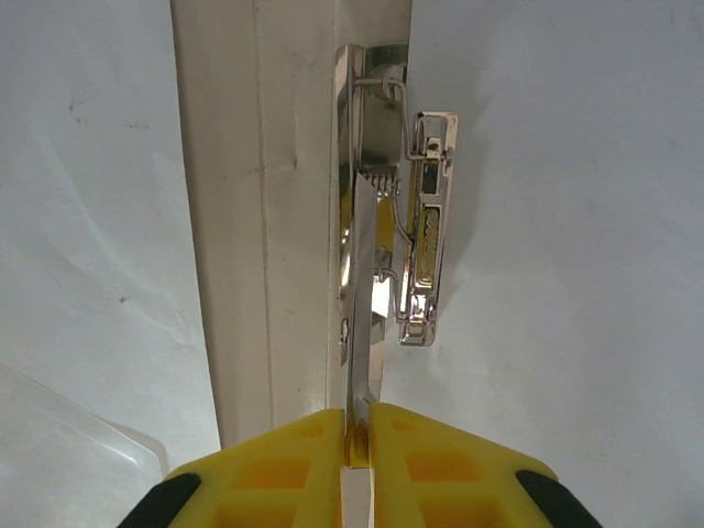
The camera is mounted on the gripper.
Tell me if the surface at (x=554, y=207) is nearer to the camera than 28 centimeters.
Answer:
yes
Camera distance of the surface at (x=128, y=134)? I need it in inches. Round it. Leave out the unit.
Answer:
5
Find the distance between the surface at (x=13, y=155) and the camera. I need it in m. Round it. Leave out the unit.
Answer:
0.12
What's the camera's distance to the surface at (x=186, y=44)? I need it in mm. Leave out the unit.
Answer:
108
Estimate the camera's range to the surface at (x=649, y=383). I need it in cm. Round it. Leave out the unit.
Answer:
14
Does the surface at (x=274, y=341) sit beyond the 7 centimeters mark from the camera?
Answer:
yes
